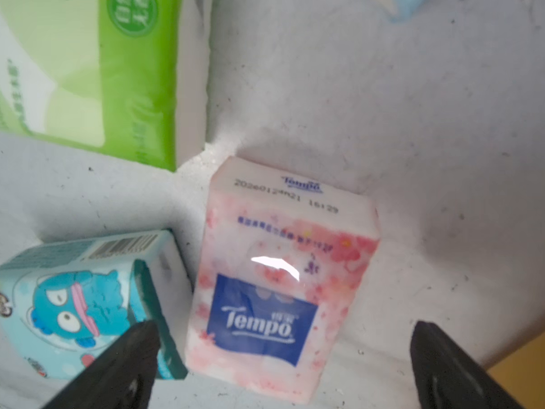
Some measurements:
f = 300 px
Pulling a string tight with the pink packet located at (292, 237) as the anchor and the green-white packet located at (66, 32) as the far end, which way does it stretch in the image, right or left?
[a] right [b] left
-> b
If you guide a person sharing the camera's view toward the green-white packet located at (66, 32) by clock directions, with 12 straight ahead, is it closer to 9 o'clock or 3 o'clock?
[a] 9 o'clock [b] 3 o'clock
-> a
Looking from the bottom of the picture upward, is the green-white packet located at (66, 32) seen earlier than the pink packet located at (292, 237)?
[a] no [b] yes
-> a
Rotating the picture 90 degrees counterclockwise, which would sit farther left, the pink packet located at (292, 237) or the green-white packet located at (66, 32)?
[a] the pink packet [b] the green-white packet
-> b
